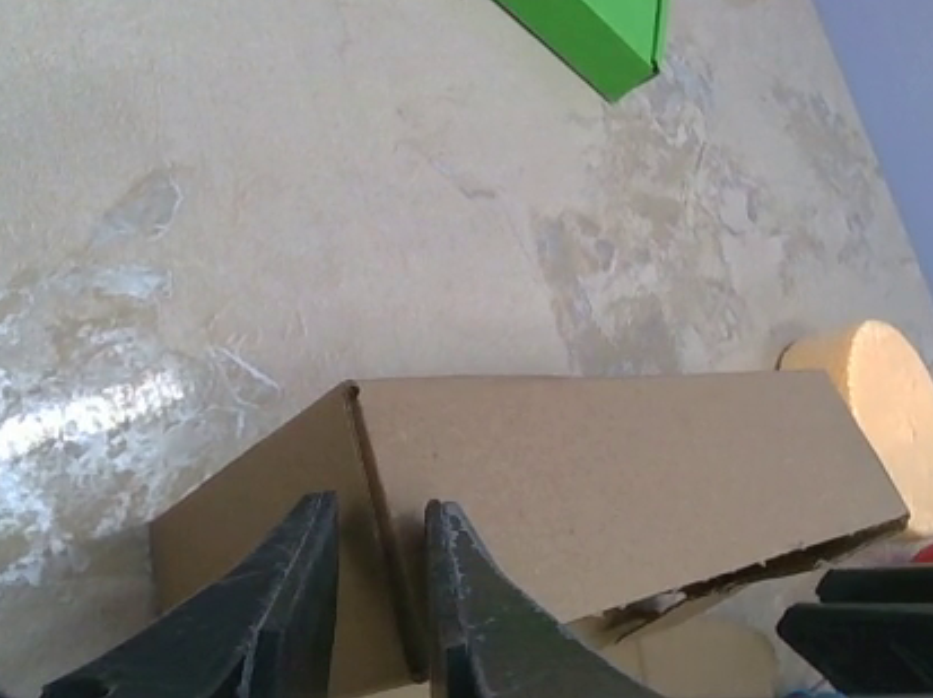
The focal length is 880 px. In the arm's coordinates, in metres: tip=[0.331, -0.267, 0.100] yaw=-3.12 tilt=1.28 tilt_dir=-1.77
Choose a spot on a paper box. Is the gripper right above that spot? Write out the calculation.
Paper box: at (611, 493)
Spot straight below the gripper: (379, 516)
Error right in the image ≈ 0.049 m
Error up in the image ≈ 0.010 m
Image right, in the arm's axes = (cos(yaw), sin(yaw)) = (cos(-3.12), sin(-3.12)) = (-1.000, -0.022)
Image up, in the arm's axes = (-sin(yaw), cos(yaw)) = (0.022, -1.000)
Move = error right · image right + error up · image up = 0.049 · (-1.000, -0.022) + 0.010 · (0.022, -1.000) = (-0.049, -0.011) m
New position = tip + move = (0.331, -0.267) + (-0.049, -0.011) = (0.282, -0.278) m
Distance to move = √((-0.049)² + (-0.011)²) = 0.050 m
Lined up (within 0.02 m)? 0.050 ≥ 0.02, so no
